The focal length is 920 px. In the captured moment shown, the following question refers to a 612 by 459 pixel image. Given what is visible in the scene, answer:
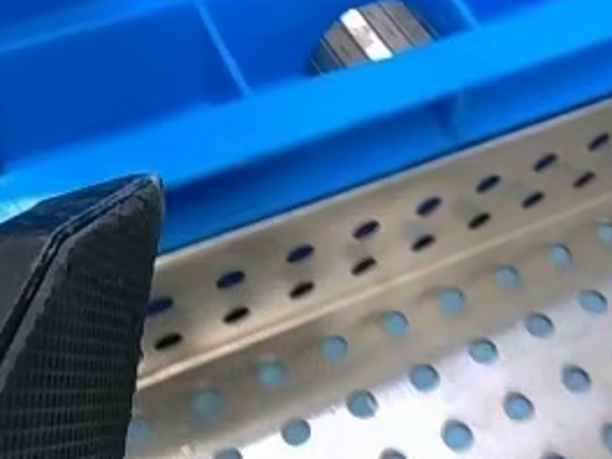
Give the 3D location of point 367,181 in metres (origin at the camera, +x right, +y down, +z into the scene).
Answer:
(0.012, -0.009, 0.181)

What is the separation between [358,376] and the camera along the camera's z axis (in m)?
0.194

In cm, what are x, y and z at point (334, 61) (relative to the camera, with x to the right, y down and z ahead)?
(0.6, -3.8, 20.6)

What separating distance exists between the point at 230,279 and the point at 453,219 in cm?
5.2

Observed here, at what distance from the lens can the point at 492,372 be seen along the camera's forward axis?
19.4cm

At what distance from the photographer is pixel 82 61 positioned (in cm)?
20.8

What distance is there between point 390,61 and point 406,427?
7.3 centimetres

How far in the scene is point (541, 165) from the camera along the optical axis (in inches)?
7.81

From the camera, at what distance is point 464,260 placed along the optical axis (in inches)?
8.35

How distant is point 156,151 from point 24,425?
0.313ft

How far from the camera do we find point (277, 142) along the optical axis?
0.527 ft

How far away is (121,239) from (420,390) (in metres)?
0.114

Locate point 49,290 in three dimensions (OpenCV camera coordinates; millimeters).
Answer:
(-20, 5, 74)

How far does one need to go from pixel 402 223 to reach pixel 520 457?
5.2 cm

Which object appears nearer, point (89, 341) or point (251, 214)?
point (89, 341)

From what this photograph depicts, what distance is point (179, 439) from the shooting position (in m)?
0.185

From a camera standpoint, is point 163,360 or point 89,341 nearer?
point 89,341

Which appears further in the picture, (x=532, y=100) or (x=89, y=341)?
(x=532, y=100)

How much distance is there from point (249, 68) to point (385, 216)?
0.063m

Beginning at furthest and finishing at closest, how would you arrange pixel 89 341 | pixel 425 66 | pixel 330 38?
1. pixel 330 38
2. pixel 425 66
3. pixel 89 341

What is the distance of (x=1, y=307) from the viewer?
0.234 feet

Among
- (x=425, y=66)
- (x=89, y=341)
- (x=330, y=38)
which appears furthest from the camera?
(x=330, y=38)

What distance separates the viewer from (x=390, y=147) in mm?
178
